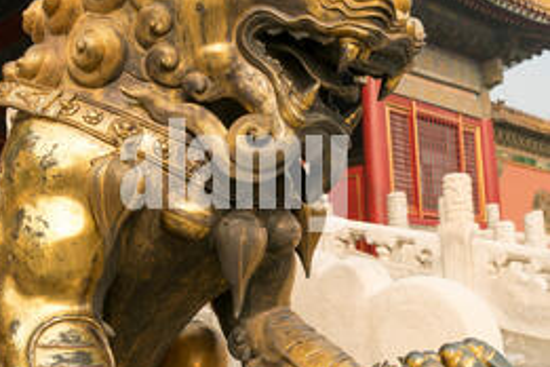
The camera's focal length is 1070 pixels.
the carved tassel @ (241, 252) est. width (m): 0.10
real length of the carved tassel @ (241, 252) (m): 0.22
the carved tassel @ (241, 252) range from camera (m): 2.22
